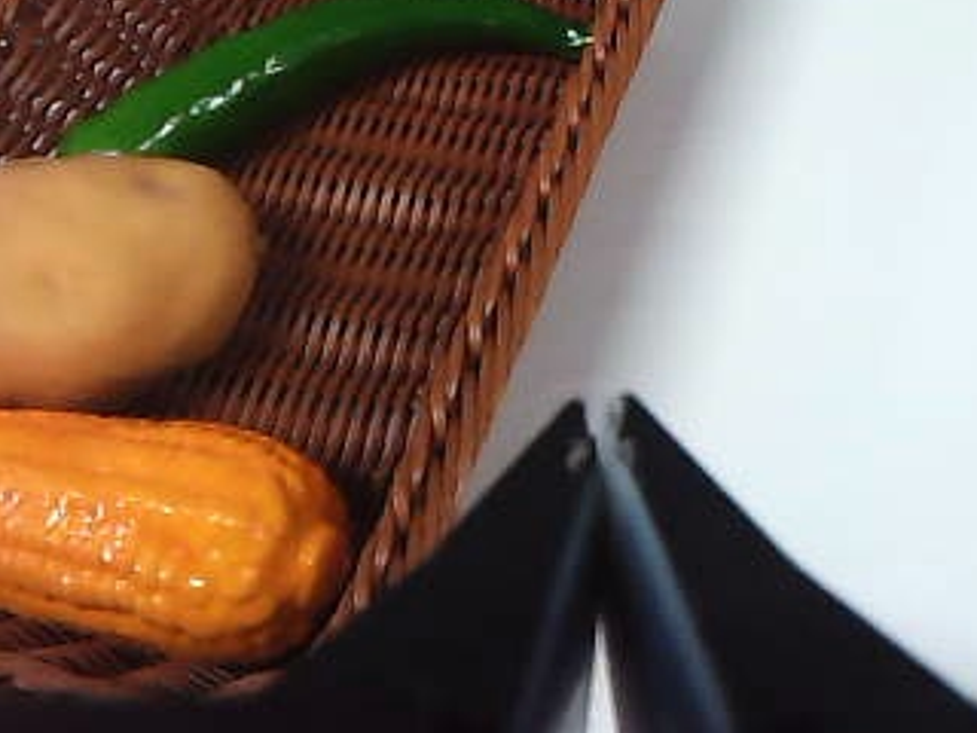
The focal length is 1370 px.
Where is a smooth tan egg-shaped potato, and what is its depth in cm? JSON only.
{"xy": [53, 282], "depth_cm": 32.7}
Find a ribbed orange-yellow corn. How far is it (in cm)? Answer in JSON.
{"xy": [190, 539], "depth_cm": 28.5}
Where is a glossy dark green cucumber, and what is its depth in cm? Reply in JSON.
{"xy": [264, 74], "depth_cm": 39.7}
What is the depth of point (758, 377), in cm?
35.5
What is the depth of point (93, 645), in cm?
28.7
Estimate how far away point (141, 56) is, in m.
0.44
